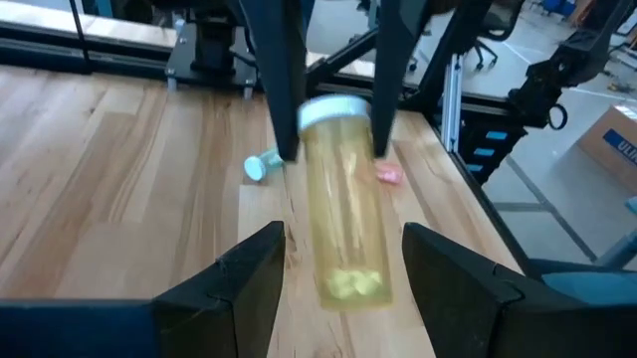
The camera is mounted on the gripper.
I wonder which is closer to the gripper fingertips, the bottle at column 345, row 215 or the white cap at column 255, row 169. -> bottle
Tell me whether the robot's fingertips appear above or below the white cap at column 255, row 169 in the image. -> below
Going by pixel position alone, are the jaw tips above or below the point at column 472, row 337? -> above
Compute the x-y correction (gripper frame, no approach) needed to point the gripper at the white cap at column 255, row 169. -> left: 8.3 cm; down: 5.4 cm
